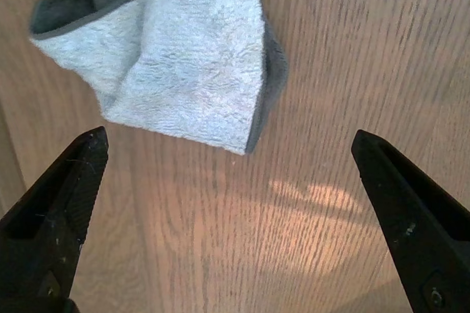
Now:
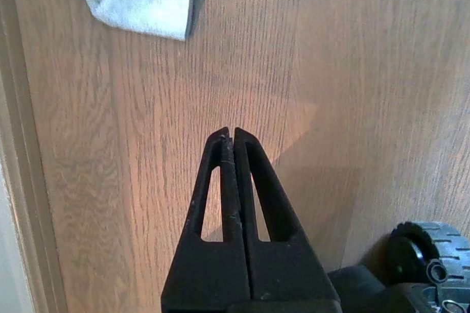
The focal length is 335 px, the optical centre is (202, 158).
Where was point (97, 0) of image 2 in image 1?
[110, 95]
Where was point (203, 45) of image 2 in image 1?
[271, 154]
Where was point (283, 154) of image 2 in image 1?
[375, 290]
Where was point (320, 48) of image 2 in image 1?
[465, 168]
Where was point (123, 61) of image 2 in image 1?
[151, 168]
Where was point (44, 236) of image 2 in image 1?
out of view
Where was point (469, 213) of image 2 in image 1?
out of view
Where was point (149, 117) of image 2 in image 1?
[186, 234]
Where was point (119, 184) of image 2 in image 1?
[146, 298]
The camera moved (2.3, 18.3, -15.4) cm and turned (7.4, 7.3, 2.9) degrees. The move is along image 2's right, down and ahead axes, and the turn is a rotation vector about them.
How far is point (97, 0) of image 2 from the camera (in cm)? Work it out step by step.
Same point in image 1: (110, 95)
Lens distortion: small
Without the rotation = (110, 95) rotated by (-7.4, -7.3, -2.9) degrees = (62, 143)
Parallax in y = 143 - 0 = 143 px
Pixels from centre = 143 - 158 = -15 px
Depth = (focal length * move down - pixels from centre * move ahead) / parallax = (335 * 18.3 - (-15) * (-15.4)) / 143 = (6130.5 - 231) / 143 = 5899.5 / 143 = 41.3 cm
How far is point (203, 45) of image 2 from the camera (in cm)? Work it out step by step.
Same point in image 1: (271, 154)
Lens distortion: small
Without the rotation = (271, 154) rotated by (-7.4, -7.3, -2.9) degrees = (228, 195)
Parallax in y = 195 - 45 = 150 px
Pixels from centre = 195 - 158 = 37 px
Depth = (focal length * move down - pixels from centre * move ahead) / parallax = (335 * 18.3 - 37 * (-15.4)) / 150 = (6130.5 - (-569.8)) / 150 = 6700.3 / 150 = 44.7 cm
